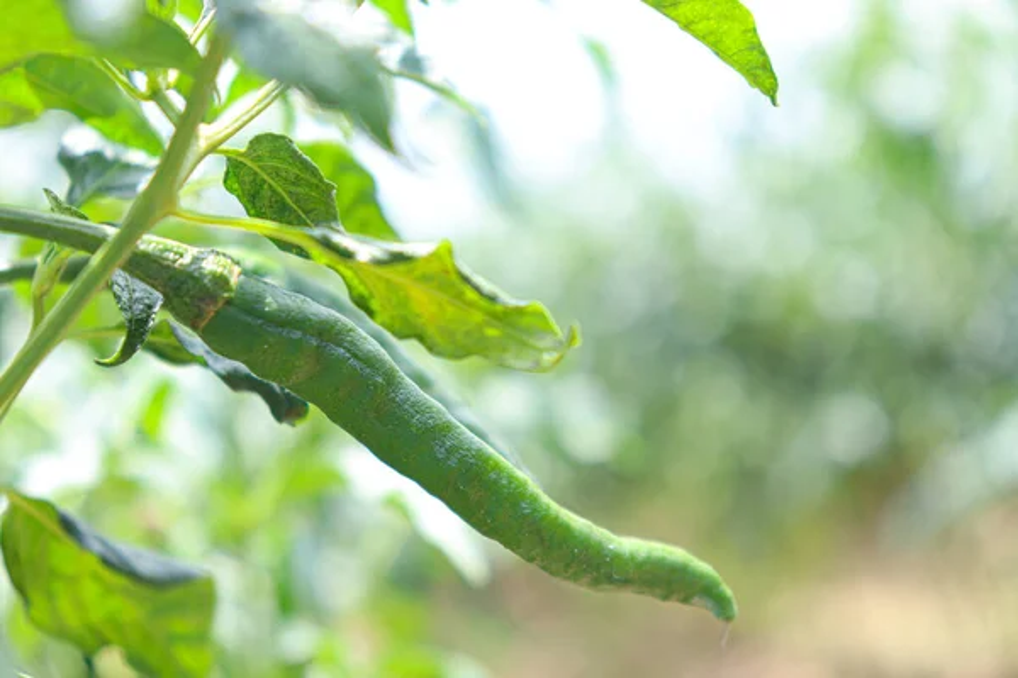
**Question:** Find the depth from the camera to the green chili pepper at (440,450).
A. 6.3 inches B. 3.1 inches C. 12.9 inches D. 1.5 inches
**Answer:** C

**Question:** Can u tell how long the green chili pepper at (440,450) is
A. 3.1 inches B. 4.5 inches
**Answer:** B

